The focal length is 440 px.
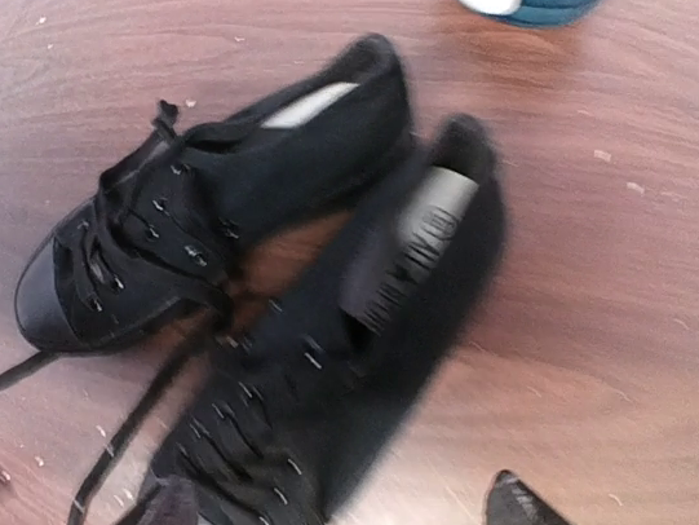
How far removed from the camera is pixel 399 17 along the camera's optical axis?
9.38 inches

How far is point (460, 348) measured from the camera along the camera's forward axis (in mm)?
201

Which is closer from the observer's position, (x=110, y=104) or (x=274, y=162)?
(x=274, y=162)

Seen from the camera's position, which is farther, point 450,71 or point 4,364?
point 4,364

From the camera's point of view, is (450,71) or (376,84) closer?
(376,84)

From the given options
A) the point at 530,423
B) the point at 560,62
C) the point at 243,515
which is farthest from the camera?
the point at 560,62

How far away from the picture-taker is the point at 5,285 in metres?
0.26

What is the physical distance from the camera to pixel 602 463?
178mm

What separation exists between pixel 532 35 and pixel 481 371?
19.3 cm

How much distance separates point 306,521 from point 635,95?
28.0 centimetres

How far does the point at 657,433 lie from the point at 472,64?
223mm

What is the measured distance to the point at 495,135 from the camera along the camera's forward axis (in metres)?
0.22

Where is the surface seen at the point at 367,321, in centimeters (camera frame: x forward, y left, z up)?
(16.4, -0.7, -2.2)

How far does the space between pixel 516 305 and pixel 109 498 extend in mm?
262

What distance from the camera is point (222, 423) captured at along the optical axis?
0.533 feet

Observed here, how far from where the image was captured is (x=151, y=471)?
0.581 feet

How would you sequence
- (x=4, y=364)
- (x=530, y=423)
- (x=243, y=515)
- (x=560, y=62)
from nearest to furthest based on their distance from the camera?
(x=243, y=515)
(x=530, y=423)
(x=560, y=62)
(x=4, y=364)

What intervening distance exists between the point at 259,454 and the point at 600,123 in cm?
23.6

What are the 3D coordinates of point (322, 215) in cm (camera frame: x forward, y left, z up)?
(21.7, 1.3, 2.3)

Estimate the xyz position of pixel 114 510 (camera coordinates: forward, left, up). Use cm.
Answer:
(21.6, 14.5, -15.5)

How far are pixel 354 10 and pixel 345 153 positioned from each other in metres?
0.13

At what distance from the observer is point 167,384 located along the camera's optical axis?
0.22m

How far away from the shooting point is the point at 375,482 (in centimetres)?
19.6
